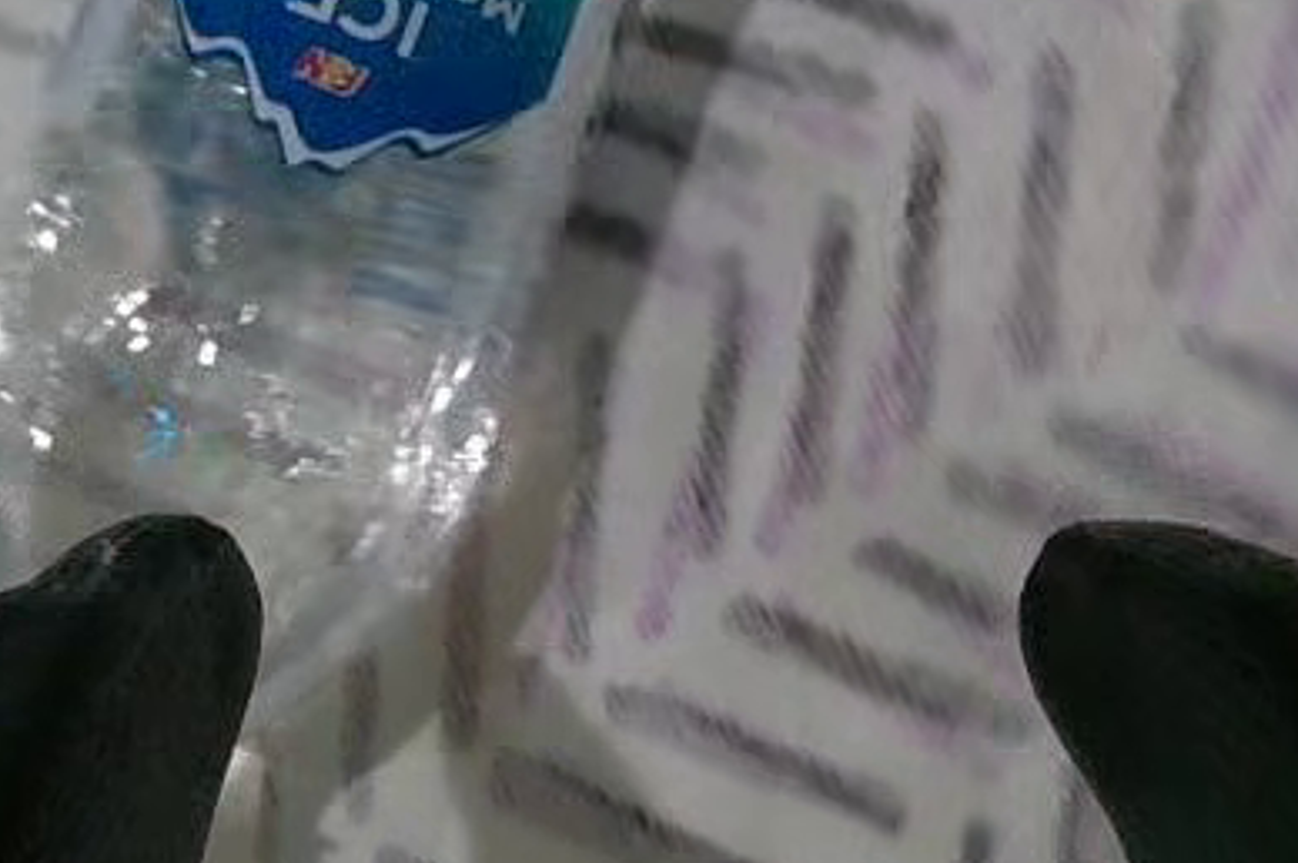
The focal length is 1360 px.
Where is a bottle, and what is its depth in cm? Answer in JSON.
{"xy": [242, 302], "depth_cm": 13.5}
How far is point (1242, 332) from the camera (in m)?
0.155
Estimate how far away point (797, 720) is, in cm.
15.6
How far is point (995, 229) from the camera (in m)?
0.161
